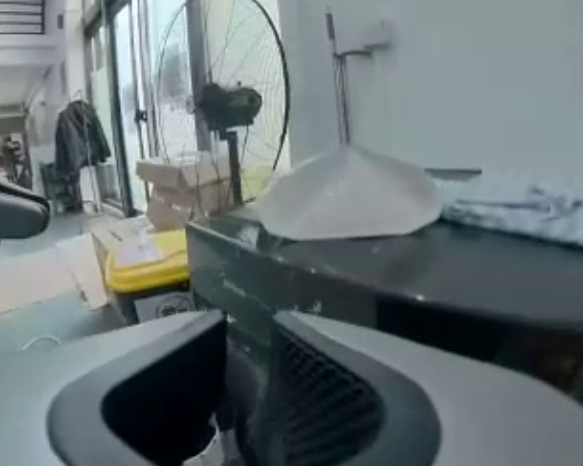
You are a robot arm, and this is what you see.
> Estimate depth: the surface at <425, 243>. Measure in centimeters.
about 26.5cm
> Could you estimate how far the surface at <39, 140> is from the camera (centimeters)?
about 348.3cm
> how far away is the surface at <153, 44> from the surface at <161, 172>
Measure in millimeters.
about 1519mm
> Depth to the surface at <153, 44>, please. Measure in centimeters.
about 197.0cm
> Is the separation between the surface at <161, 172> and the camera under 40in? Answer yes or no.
no
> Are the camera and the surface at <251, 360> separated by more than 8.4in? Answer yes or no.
yes
